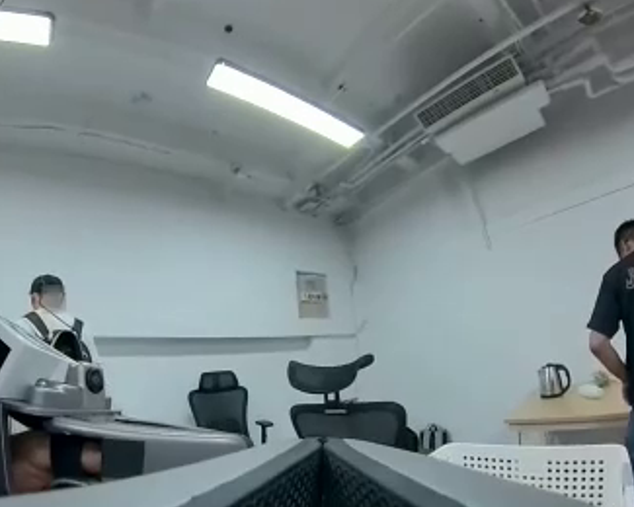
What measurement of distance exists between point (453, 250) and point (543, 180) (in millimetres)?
1089

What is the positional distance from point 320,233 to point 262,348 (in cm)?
168.3

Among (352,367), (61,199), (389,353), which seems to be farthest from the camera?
(389,353)

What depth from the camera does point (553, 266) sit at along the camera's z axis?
209.9 centimetres

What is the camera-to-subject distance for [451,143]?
2429mm

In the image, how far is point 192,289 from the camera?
268.3 centimetres

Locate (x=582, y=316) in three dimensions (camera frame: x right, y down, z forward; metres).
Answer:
(2.106, 0.440, 1.829)

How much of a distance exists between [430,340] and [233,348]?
2037 mm

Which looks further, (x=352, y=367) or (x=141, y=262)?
(x=141, y=262)

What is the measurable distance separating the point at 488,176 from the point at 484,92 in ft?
3.17

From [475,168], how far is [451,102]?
3.111ft

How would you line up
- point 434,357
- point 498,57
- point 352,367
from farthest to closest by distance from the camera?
1. point 434,357
2. point 498,57
3. point 352,367

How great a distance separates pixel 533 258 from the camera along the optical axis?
2.24 meters

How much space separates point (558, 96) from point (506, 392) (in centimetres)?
279.7

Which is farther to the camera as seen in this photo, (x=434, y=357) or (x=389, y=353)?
(x=389, y=353)

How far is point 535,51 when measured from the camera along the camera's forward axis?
186.8 cm

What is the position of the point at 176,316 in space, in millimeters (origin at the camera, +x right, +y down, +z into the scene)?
(-1279, 552, 2508)

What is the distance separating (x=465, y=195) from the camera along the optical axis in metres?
2.87

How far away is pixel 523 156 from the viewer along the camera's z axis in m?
2.43

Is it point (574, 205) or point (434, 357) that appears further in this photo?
point (434, 357)

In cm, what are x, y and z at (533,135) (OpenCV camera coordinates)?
(201.2, -117.1, 237.1)

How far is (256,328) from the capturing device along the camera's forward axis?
9.633 ft

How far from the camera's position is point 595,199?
1881 mm
